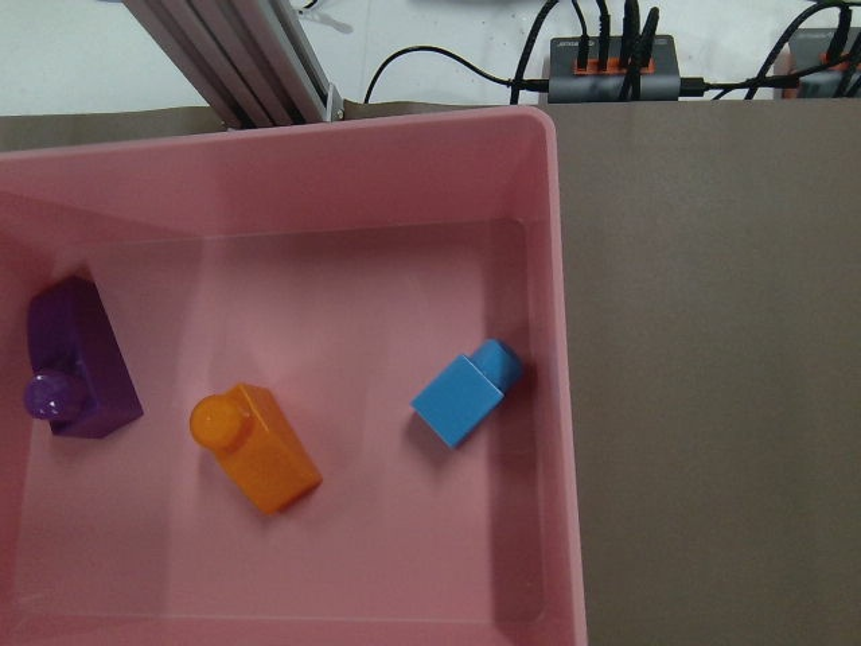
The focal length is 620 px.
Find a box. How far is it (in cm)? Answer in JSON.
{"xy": [315, 263], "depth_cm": 37.7}
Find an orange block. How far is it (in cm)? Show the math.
Pixel: (240, 424)
Endpoints: (220, 395), (287, 504)
Span in the image = sqrt((287 - 220)^2 + (504 - 395)^2) = 128 px
Real span: about 6.8 cm
Depth = focal length * real span / span in the image = 620 * 6.8 / 128 = 32.9 cm
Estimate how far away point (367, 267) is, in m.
0.371
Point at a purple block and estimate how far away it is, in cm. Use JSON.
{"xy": [78, 389], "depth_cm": 33.1}
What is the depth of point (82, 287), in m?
0.378
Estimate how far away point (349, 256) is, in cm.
37.5
